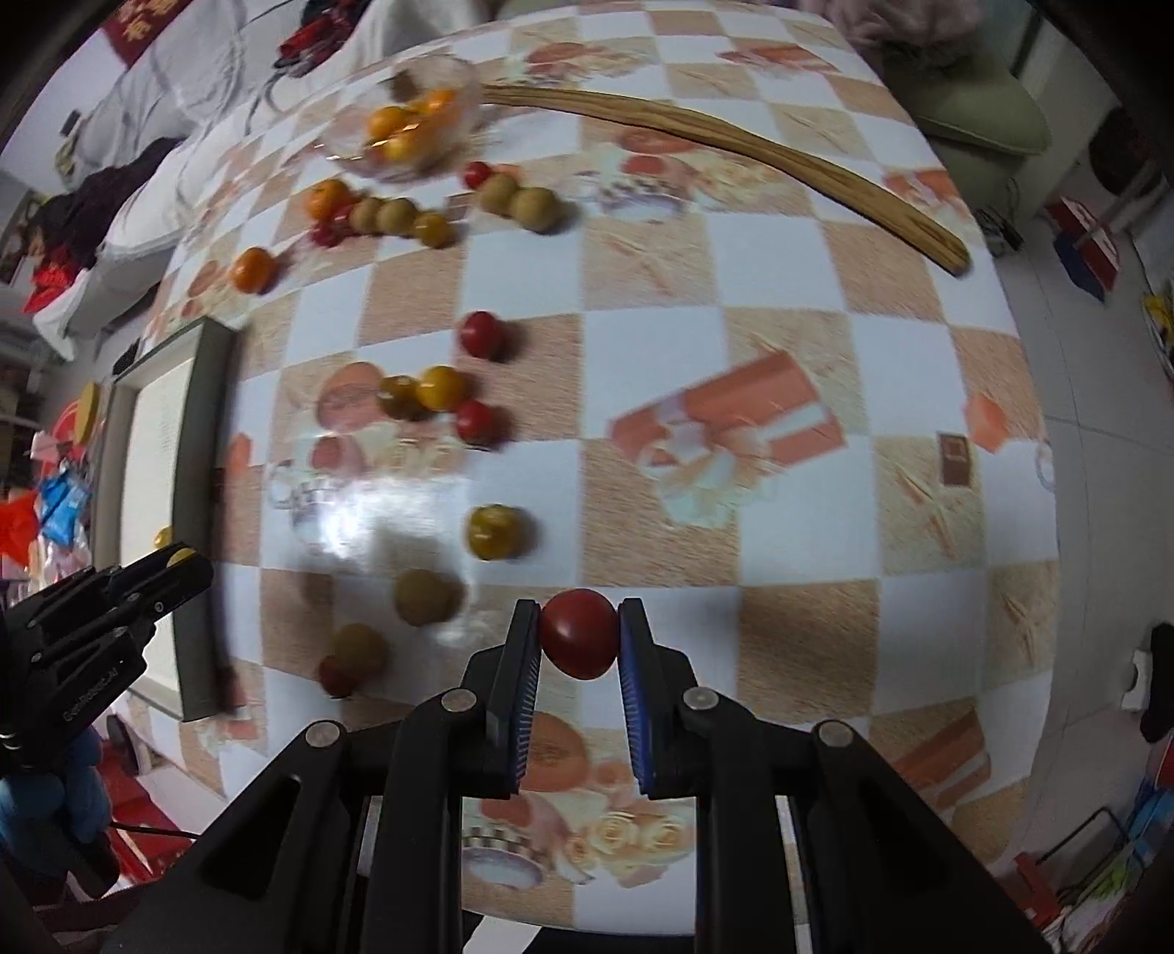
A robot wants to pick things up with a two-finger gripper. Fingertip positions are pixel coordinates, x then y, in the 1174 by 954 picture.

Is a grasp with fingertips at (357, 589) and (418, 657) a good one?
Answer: No

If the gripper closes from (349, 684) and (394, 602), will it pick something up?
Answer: No

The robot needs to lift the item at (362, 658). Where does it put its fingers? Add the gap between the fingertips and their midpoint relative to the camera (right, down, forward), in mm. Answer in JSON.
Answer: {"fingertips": [[331, 629], [386, 696]], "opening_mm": 46, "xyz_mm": [-110, 81, 198]}

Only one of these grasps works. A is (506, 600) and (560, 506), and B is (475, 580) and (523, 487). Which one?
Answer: B

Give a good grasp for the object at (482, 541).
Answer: [[492, 586], [506, 484]]

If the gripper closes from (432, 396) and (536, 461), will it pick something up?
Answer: No

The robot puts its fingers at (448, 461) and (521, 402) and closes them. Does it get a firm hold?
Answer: Yes

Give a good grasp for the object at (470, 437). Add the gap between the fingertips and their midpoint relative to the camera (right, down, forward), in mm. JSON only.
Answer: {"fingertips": [[454, 464], [506, 391]], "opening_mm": 41, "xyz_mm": [-44, -33, 201]}

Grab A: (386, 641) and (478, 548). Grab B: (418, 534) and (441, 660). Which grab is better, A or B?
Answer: B

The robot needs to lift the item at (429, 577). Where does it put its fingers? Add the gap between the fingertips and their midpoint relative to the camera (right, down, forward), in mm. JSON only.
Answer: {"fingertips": [[423, 547], [440, 647]], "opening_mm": 46, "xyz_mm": [-66, 44, 195]}

